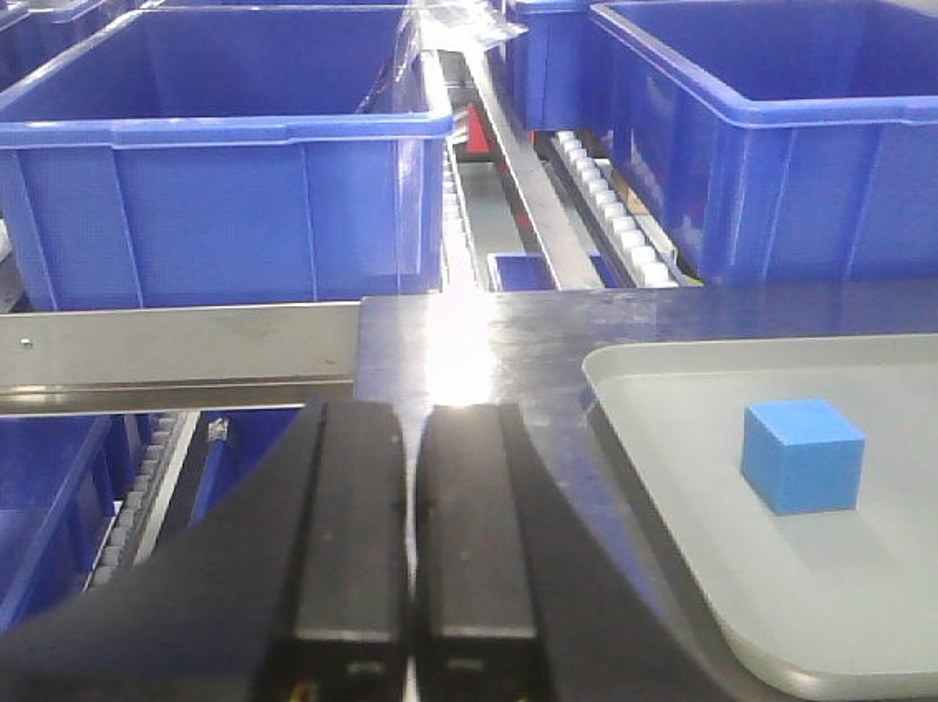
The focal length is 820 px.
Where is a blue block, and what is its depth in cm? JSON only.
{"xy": [802, 452], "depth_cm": 34.0}
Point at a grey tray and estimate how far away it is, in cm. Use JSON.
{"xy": [822, 601], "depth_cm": 30.4}
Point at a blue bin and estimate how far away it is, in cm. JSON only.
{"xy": [203, 156], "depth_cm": 57.8}
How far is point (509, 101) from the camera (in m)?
1.11
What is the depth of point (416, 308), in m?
0.59
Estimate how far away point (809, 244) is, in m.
0.63
